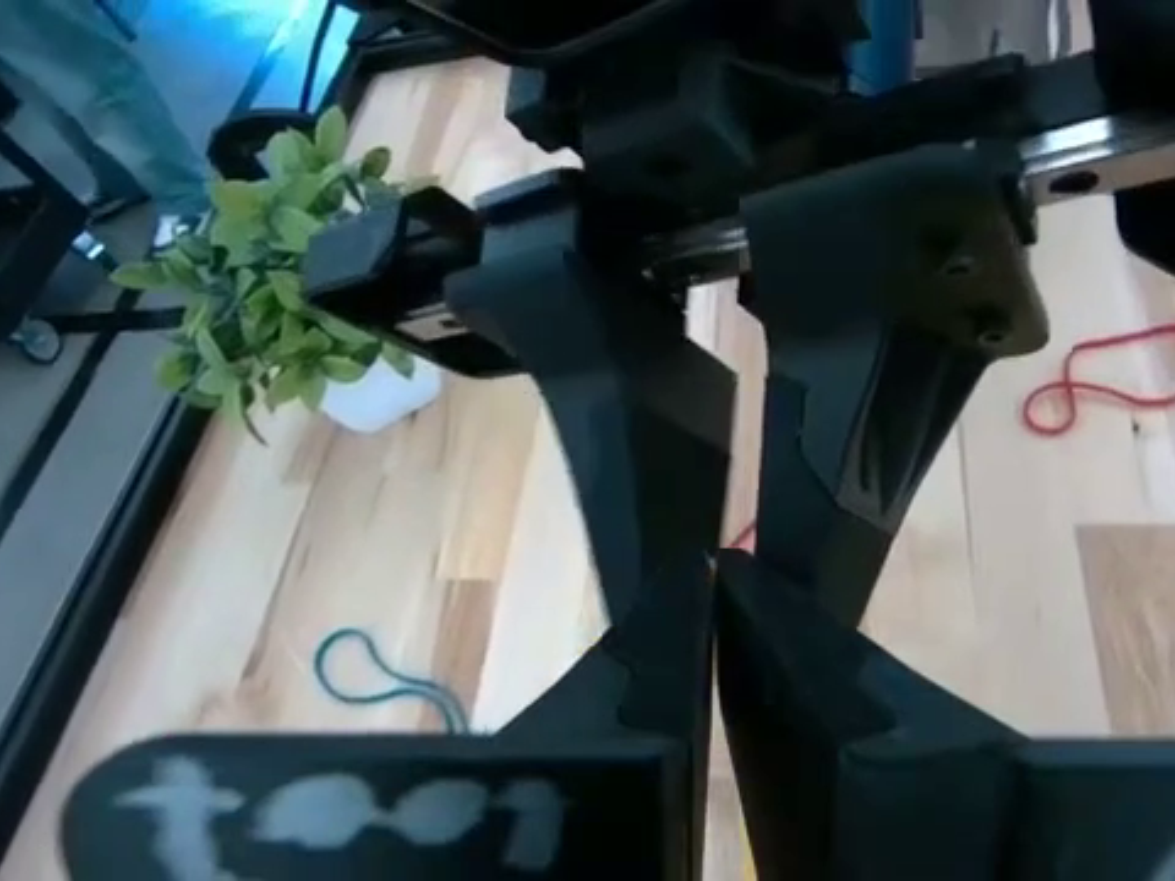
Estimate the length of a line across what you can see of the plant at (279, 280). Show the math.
True size ≈ 9.4 cm
Edge pixels: (235, 183), (326, 383)
Size in the image = sqrt((326 - 235)^2 + (383 - 183)^2) = 220 px
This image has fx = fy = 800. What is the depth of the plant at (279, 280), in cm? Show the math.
Distance from the camera = focal length * true size / size in the image = 800 * 9.4 / 220 = 34.2 cm
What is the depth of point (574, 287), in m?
0.12
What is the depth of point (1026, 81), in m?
0.11
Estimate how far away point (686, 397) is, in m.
0.14
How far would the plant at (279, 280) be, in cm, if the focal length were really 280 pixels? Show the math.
Distance from the camera = focal length * true size / size in the image = 280 * 9.4 / 220 = 12.0 cm
